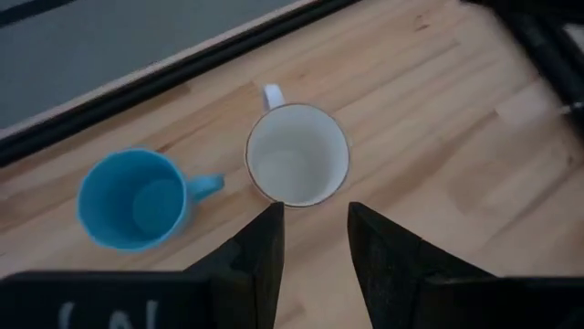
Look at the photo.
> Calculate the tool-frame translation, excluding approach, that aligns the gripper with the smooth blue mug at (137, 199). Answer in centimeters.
left 19 cm / down 9 cm
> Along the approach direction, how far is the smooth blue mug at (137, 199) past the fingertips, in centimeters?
20 cm
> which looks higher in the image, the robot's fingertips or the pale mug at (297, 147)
the pale mug at (297, 147)
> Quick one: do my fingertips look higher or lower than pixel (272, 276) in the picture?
higher
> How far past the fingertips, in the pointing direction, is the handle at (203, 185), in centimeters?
15 cm
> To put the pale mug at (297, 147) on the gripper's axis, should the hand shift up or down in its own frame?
down
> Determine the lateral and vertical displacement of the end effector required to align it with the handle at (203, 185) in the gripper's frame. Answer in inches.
left 4 in / down 2 in
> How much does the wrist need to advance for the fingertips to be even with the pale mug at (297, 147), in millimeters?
170 mm
